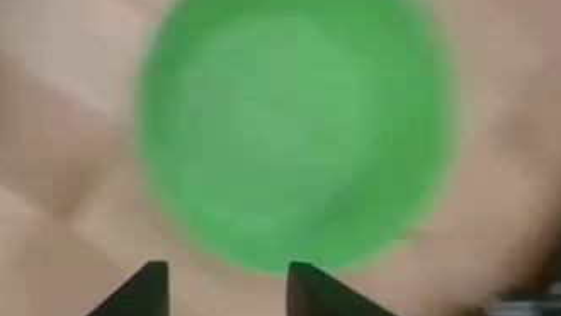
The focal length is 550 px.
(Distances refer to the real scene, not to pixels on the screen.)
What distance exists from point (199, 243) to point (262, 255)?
28 mm

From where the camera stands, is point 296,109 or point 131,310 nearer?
point 131,310

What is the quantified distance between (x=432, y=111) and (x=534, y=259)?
0.100 meters

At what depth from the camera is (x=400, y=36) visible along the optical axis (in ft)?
0.763

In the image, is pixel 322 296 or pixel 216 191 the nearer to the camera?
pixel 322 296

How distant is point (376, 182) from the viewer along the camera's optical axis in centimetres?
24.2

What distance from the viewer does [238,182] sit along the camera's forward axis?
0.798ft

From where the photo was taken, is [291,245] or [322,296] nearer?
[322,296]

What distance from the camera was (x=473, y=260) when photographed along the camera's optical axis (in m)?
0.270

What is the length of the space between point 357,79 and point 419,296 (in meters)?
0.103

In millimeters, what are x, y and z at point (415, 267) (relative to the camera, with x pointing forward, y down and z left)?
(263, 51, -61)

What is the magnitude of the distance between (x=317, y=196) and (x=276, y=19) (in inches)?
3.11

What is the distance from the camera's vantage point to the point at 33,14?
22.7 cm

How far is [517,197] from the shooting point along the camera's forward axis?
276 mm

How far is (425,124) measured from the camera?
9.08 inches

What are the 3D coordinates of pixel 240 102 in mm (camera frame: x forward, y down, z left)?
(244, -24, 18)

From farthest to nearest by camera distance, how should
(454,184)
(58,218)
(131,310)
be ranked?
(454,184)
(58,218)
(131,310)

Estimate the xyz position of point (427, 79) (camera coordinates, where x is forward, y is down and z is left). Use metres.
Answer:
(0.230, -0.030, -0.056)

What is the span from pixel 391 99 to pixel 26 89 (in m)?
0.156

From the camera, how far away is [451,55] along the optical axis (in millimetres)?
271

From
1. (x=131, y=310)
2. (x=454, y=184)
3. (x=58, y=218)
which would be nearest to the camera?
(x=131, y=310)

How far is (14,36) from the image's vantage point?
22.5 cm

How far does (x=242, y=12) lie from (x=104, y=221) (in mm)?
108
